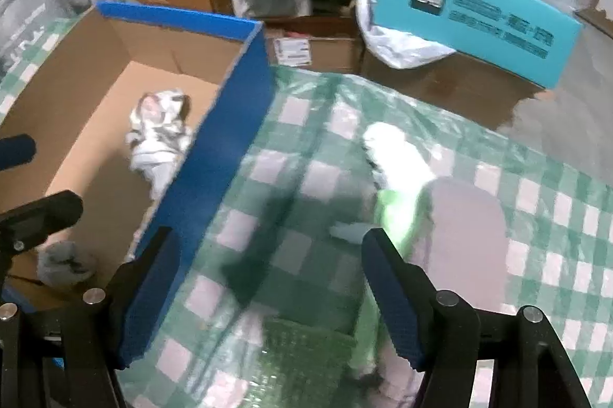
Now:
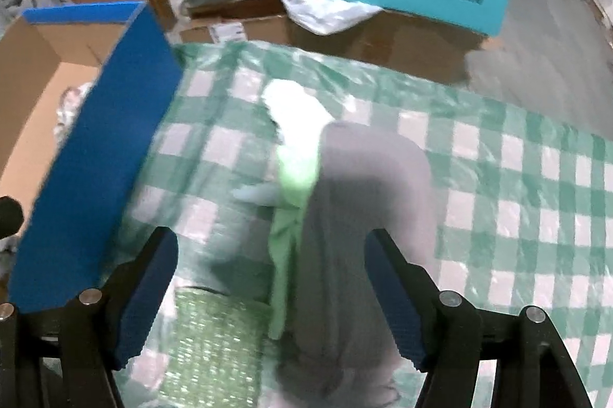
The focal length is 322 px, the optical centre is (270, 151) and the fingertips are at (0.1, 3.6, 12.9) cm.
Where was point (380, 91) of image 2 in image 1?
[463, 142]
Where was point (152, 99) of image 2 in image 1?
[245, 120]
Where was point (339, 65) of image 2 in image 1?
[430, 112]
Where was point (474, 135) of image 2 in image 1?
[535, 191]
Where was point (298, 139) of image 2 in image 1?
[400, 185]
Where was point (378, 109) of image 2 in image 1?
[460, 159]
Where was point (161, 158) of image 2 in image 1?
[252, 185]
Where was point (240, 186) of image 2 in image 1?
[335, 223]
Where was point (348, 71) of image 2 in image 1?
[437, 119]
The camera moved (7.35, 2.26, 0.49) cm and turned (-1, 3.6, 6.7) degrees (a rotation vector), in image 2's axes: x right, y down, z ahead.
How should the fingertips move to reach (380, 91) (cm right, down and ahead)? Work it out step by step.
Same point in image 1: (463, 142)
Lens distortion: too large to triangulate
Depth by eye ≈ 30.4 cm
Right of the camera ≈ 11.0 cm
Down from the camera ≈ -6.0 cm
Offset = (right, down, depth) − fingertips = (11.0, -6.0, 30.4) − (0.1, 3.6, 12.9) = (10.9, -9.6, 17.5) cm
Between the fingers? no
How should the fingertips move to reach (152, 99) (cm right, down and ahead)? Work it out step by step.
Same point in image 1: (245, 120)
Lens distortion: too large to triangulate
Depth by eye ≈ 30.0 cm
Right of the camera ≈ -11.6 cm
Down from the camera ≈ -5.2 cm
Offset = (right, down, depth) − fingertips = (-11.6, -5.2, 30.0) − (0.1, 3.6, 12.9) = (-11.7, -8.8, 17.1) cm
Between the fingers? no
